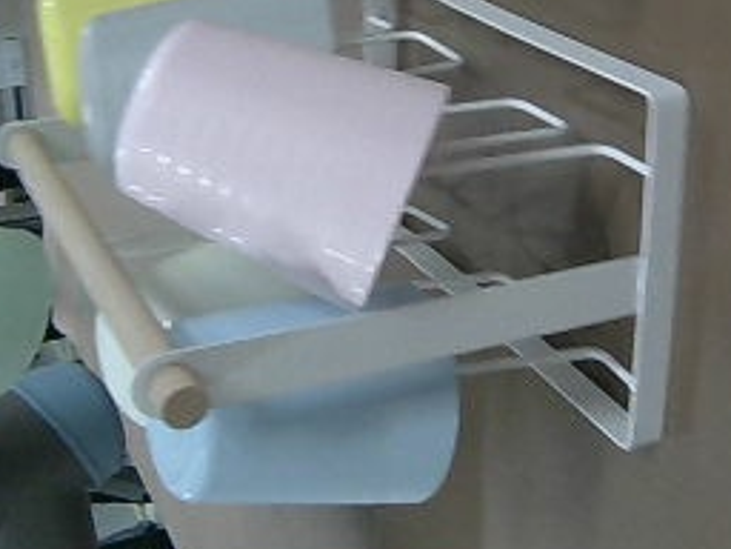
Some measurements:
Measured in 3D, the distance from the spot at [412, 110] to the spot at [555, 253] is 14.9 cm.
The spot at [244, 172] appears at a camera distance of 37.9 cm.
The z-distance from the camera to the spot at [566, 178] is 48.6 cm.
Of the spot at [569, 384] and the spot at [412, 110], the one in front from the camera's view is the spot at [412, 110].
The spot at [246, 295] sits 44.8 cm from the camera.
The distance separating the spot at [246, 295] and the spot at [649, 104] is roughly 14.7 cm.
